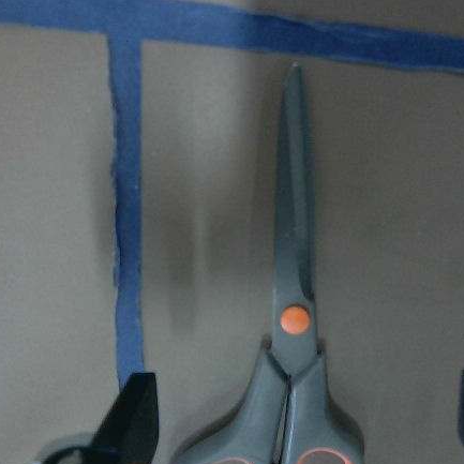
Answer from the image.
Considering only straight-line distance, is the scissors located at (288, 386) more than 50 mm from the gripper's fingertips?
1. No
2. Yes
1.

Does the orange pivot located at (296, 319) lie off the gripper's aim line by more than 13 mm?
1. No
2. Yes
2.

